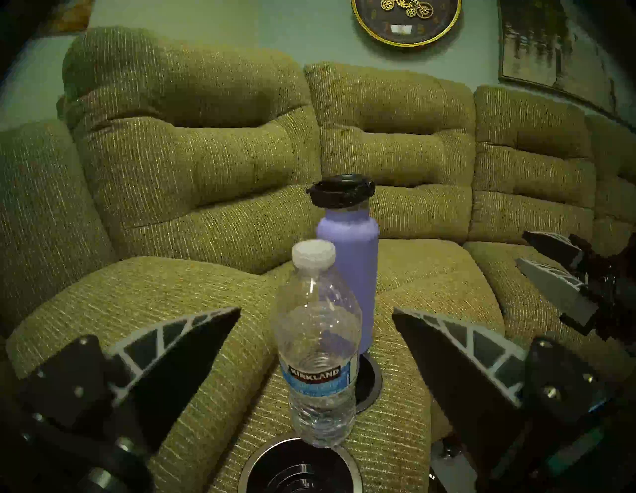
**Next: depth of pixel (413, 439) minus depth of the bottle at pixel (318, 344). Report lengths in mm. Roughly is fine. Tell me briefly.**
Estimated 69 millimeters.

**Please determine whether pixel (183, 112) is closer to the camera than pixel (546, 191).**
Yes.

**What depth would a depth sensor at the camera report for pixel (338, 139) (mm)? Roughly is fine. Answer in a sentence.**
Its depth is about 842 millimeters.

**Give the depth of pixel (437, 471) relative to the camera. Report lengths in mm. Roughly is fine. Answer in a sentence.**
The depth is 493 millimeters.

**Depth estimate for pixel (131, 279), please. Report lengths in mm. Roughly is fine. Tell me briefly.**
324 millimeters from the camera.

**What distance separates pixel (301, 148) from the camera (mm)? Roughly is fine. Answer in a sentence.**
It's about 749 millimeters away.

**How far is the bottle at pixel (318, 344) away from pixel (413, 439) (mm)? Roughly is fine. Tell me briefly.**
Around 183 millimeters.

